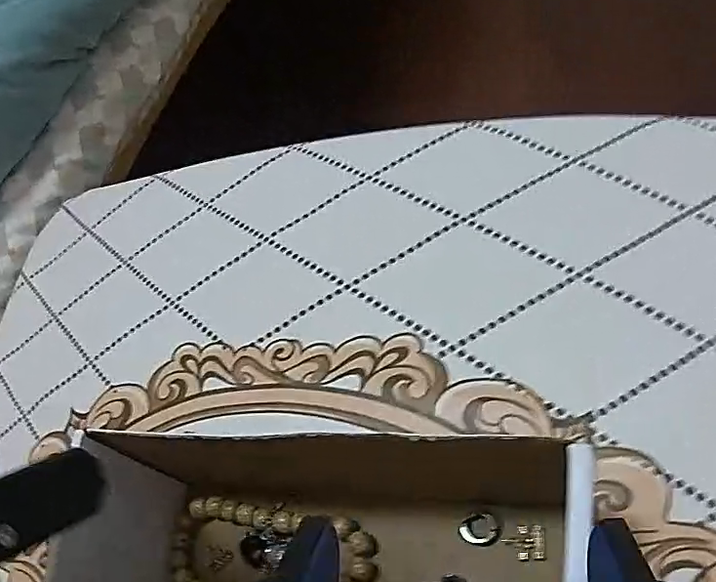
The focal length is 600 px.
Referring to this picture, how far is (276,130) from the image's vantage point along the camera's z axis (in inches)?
44.17

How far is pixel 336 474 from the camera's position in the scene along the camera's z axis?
0.195 meters

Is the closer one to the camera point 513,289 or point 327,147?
point 513,289

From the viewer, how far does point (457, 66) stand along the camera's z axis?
104.7 cm

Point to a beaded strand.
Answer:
[233,511]

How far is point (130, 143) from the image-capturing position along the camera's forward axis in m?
0.571

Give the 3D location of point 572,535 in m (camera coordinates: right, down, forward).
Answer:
(0.049, 0.057, 0.126)

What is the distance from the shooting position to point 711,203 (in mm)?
238

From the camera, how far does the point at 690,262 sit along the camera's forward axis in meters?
0.227

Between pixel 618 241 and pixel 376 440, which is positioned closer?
pixel 376 440

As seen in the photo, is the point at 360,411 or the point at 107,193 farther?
the point at 107,193

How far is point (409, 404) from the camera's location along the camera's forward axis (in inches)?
9.42

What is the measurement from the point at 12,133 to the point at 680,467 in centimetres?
54.0

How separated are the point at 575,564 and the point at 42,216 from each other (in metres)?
0.493

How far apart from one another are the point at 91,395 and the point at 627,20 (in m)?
1.101

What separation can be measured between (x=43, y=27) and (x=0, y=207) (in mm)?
161

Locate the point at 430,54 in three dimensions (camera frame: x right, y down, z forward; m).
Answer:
(0.124, -0.459, 1.095)

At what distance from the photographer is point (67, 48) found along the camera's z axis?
482 mm
